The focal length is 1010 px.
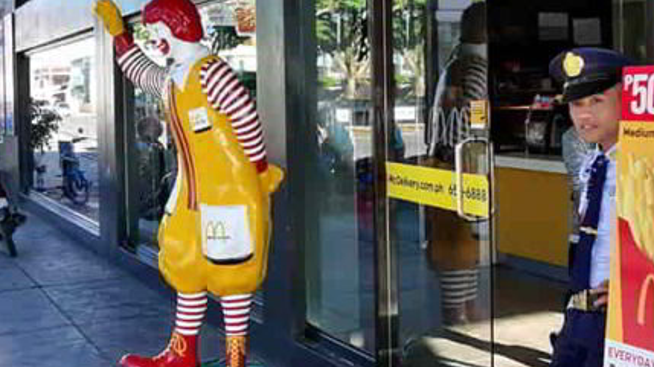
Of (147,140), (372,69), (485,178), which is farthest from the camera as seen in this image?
(147,140)

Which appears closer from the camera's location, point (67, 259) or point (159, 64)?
point (159, 64)

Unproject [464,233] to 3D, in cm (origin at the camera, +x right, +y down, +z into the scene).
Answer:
(60, 22, 441)

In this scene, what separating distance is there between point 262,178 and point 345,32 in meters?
0.99

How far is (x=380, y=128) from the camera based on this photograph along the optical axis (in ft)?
16.1

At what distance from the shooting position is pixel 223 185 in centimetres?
468

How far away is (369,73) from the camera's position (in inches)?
196

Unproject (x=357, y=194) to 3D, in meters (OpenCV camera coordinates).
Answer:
(0.16, 0.05, 5.31)

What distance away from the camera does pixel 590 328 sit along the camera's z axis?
2822 millimetres

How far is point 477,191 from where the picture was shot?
4160 millimetres

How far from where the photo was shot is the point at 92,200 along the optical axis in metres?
11.2

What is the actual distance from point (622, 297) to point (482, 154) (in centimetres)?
170

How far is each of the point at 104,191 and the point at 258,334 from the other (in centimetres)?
381

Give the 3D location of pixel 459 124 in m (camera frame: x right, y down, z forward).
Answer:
(0.57, -0.26, 4.29)

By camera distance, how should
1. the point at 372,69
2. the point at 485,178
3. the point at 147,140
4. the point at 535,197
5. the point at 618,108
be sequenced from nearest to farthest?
the point at 618,108
the point at 485,178
the point at 372,69
the point at 535,197
the point at 147,140

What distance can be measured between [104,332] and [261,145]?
8.69 feet

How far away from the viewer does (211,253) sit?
4.75 meters

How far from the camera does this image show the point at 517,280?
7.49 meters

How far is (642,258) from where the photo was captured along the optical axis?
2422 mm

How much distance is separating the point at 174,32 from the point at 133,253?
4.46 metres

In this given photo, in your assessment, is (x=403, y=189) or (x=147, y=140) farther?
(x=147, y=140)

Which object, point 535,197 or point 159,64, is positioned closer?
point 159,64

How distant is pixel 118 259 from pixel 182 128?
4745 millimetres
